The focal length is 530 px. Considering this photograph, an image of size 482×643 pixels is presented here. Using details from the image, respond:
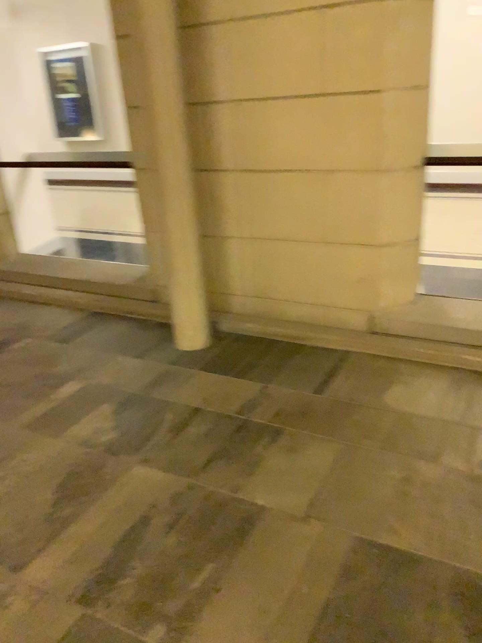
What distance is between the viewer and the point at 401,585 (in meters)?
1.56

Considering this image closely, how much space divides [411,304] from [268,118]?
1356 mm

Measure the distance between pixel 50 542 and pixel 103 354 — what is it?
4.71ft

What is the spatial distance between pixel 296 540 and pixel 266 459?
43 centimetres

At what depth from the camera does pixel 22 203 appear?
4.71 metres

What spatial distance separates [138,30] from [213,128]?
2.35 ft

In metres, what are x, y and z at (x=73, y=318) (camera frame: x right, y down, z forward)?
(-1.16, 0.03, 3.69)

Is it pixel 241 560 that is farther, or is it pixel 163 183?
pixel 163 183

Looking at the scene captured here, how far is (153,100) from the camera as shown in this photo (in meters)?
2.65

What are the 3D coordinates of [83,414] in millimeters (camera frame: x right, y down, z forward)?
(-751, 478, 2553)

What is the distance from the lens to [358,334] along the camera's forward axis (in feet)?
10.1

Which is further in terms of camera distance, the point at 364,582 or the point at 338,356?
the point at 338,356

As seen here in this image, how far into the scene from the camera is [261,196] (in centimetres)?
321

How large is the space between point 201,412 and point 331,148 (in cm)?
156

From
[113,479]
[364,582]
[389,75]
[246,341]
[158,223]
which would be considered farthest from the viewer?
[158,223]

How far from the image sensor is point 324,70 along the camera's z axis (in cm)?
274

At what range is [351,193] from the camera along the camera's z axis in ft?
9.61

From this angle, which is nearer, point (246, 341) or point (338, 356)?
point (338, 356)

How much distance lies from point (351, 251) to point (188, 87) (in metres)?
1.37

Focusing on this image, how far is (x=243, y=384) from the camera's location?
271 cm

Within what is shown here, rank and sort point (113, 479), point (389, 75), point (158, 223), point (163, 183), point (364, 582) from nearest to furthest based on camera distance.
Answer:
1. point (364, 582)
2. point (113, 479)
3. point (389, 75)
4. point (163, 183)
5. point (158, 223)

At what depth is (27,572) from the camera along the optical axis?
1.72m

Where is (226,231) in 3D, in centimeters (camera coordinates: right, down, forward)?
(-9, -53, 342)
